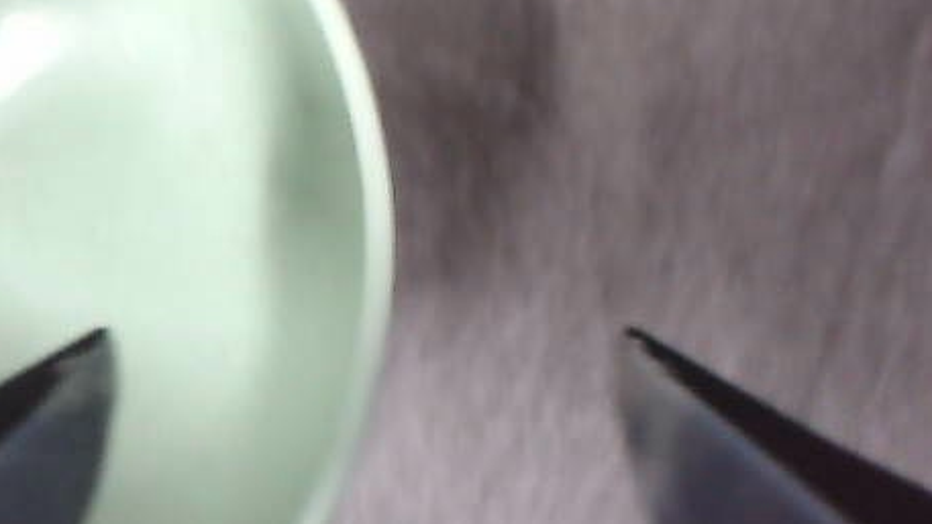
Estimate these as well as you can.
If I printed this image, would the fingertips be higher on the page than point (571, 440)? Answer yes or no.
yes
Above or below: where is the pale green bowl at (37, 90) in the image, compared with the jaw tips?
above
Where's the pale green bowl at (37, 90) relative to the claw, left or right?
left
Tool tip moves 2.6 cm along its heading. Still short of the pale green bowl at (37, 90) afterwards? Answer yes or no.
yes
